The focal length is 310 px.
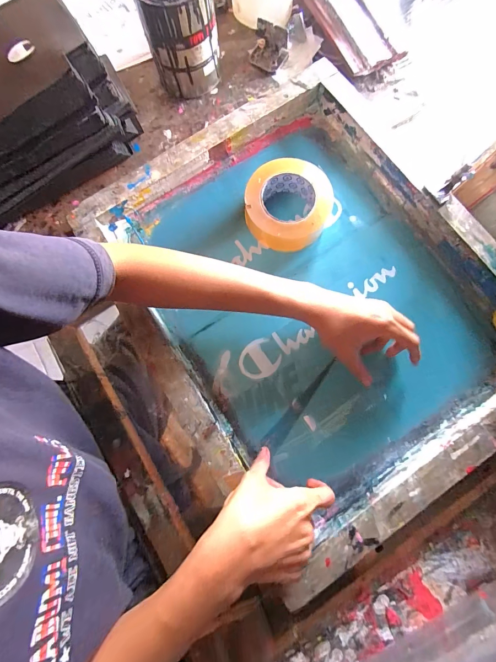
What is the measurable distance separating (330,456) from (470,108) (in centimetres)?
203.7

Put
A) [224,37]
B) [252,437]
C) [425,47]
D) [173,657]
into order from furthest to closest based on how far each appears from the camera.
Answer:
[425,47] > [224,37] > [252,437] > [173,657]

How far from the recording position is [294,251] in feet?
1.507

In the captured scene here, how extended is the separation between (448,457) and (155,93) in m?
0.684

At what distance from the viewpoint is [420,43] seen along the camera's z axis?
121.0cm

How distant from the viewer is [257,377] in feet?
1.449

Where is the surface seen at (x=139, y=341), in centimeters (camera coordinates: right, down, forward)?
(-14.2, 1.0, 41.2)

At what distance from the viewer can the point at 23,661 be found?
0.220 metres

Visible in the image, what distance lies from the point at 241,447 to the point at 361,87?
60.1 centimetres

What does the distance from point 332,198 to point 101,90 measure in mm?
349

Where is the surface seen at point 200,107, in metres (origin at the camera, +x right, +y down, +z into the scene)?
(-0.080, -0.384, 0.491)

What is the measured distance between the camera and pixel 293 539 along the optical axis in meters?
0.315

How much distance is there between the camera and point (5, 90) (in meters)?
0.362

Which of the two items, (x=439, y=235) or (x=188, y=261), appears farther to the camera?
(x=439, y=235)

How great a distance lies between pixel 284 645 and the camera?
1.324 ft

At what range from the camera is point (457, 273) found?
0.441 metres

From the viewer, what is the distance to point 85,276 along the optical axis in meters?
0.292

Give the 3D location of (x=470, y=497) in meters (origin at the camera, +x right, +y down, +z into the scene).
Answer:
(0.283, 0.205, 0.418)

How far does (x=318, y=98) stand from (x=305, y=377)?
1.451 ft

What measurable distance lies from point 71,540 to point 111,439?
0.548ft

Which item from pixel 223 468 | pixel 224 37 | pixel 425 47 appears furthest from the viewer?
pixel 425 47

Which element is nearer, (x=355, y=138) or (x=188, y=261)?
(x=188, y=261)

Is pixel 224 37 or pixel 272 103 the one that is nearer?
pixel 272 103
